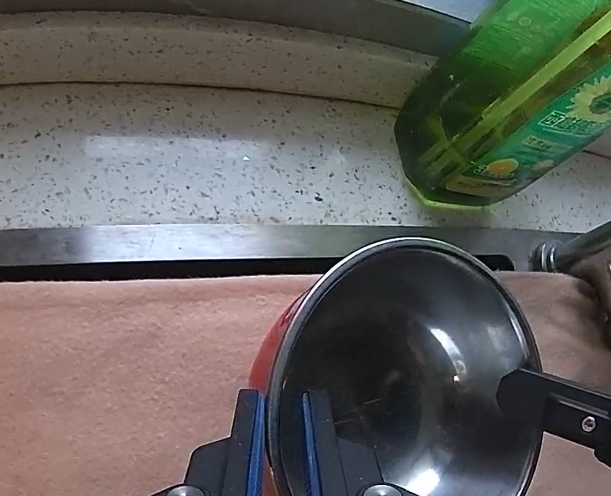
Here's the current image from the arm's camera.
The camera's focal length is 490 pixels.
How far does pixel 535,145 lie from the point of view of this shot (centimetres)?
about 24.5 cm
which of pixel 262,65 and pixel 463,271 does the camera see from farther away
pixel 262,65
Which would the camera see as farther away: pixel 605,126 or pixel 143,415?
pixel 605,126
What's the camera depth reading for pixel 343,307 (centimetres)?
about 16.5 cm
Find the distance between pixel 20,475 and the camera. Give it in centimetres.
about 14.8 cm
